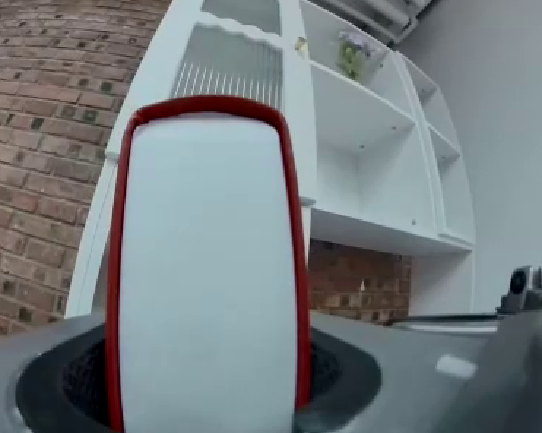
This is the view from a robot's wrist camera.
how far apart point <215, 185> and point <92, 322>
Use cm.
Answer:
~7.3 centimetres
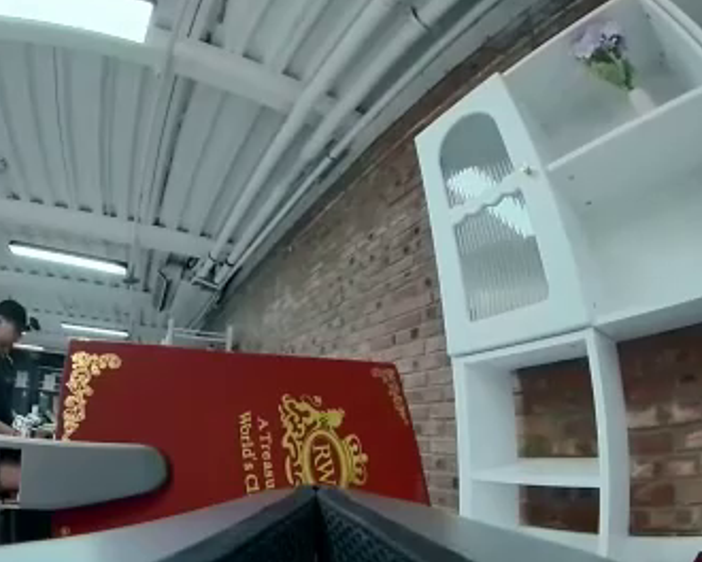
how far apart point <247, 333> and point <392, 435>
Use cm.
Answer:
~273.4 centimetres
